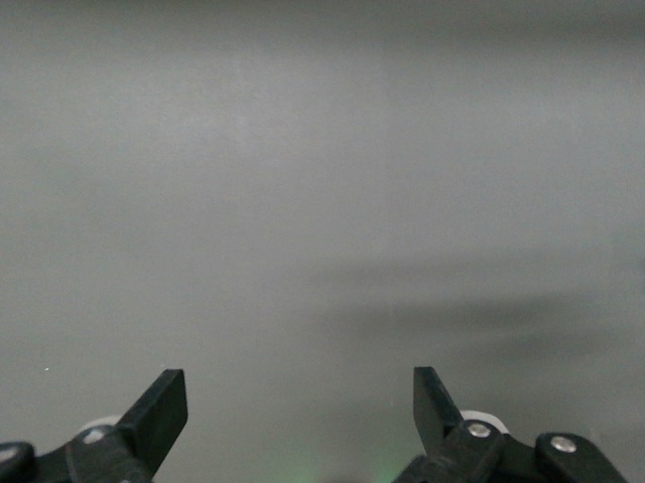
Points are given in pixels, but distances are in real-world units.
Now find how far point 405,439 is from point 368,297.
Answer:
27.5 cm
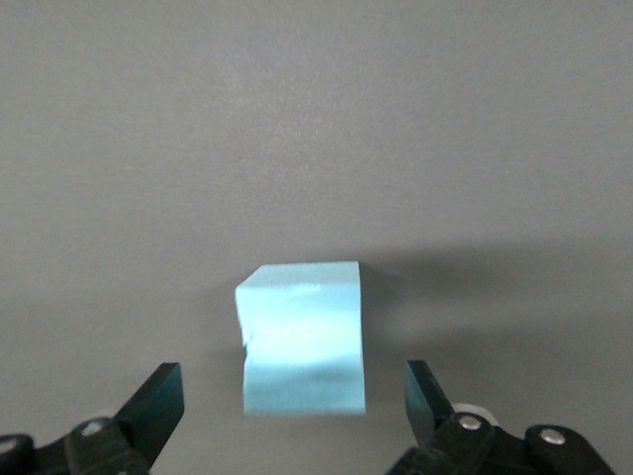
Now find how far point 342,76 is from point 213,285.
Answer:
14.4 cm
